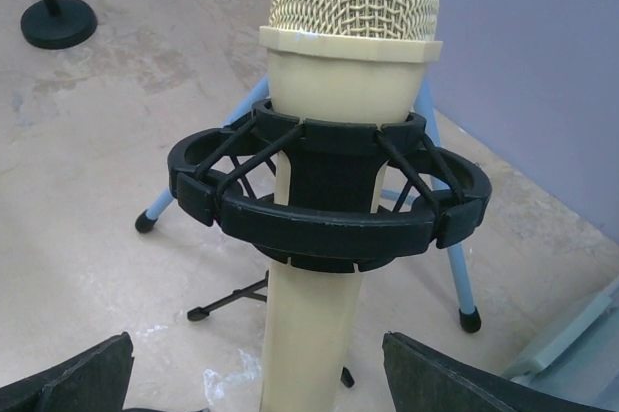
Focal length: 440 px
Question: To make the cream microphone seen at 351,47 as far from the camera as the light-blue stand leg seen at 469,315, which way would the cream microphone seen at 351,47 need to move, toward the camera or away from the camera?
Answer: Away from the camera.

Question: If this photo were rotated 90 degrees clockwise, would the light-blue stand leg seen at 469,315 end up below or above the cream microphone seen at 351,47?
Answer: Below.

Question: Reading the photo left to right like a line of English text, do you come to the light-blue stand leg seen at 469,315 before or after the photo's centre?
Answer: After.

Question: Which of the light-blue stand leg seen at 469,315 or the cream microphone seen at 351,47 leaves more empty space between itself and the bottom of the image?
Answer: The cream microphone.

